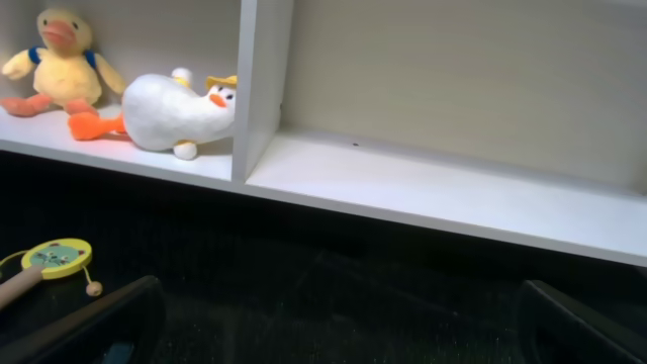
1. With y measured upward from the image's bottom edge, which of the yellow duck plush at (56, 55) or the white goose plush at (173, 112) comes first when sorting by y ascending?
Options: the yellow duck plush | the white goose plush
the white goose plush
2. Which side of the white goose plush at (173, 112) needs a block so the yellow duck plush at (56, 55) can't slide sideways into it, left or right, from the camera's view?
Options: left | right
left
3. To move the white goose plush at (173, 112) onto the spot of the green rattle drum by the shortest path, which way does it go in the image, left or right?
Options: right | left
left
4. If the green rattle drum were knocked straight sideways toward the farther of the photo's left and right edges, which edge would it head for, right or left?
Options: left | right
right
